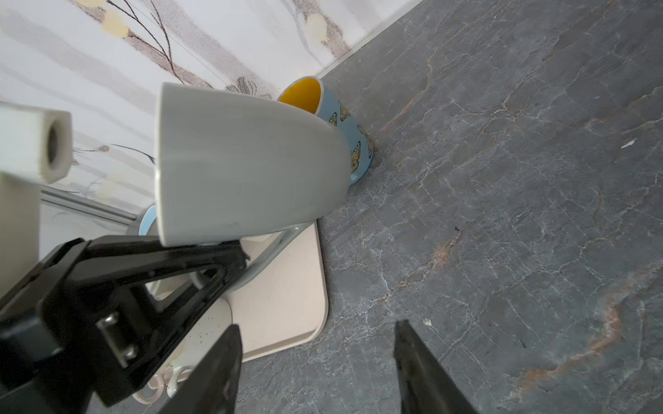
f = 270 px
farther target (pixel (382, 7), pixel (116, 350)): pixel (382, 7)
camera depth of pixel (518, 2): 30.6 cm
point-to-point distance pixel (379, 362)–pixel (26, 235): 27.0 cm
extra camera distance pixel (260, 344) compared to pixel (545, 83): 9.8 cm
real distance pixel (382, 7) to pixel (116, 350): 52.2 cm
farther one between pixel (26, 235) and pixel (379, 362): pixel (379, 362)
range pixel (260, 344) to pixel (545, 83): 41.3 cm
